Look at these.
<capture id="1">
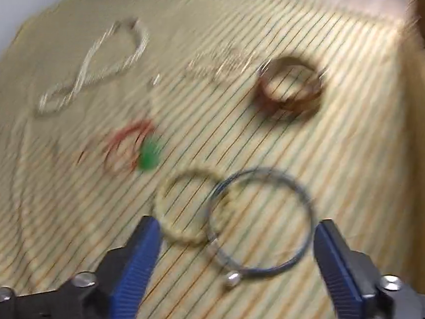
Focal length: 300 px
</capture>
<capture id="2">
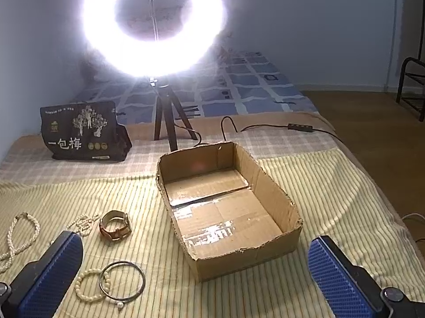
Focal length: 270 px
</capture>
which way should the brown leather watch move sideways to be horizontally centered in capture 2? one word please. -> right
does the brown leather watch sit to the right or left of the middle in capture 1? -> right
